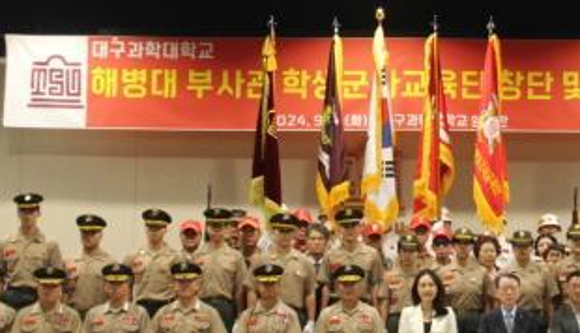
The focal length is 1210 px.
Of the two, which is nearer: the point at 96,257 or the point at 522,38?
the point at 96,257

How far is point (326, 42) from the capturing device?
10924 mm

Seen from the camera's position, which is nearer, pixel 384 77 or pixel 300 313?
pixel 300 313

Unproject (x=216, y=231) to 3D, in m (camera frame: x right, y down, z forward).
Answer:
(-0.53, 0.46, 8.76)

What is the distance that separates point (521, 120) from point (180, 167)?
3234 mm

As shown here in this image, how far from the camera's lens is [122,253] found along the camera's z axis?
1157 cm

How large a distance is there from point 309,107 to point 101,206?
7.41 feet

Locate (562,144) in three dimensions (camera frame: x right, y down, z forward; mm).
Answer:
(2572, -205, 11361)

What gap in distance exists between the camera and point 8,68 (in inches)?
430

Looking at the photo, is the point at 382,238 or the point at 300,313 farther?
the point at 382,238

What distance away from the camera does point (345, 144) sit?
435 inches

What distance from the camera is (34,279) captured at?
8.93 m

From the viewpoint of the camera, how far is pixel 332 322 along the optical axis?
322 inches

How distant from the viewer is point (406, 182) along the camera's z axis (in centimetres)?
1130

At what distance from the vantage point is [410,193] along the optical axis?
11254 millimetres

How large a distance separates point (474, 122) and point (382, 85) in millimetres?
917

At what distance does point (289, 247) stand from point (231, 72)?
2.64 meters

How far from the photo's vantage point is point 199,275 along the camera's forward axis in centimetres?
816

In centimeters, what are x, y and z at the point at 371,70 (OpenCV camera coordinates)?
(73, -86, 1089)

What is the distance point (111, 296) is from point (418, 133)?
400 cm

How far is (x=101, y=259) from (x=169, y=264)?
0.51m
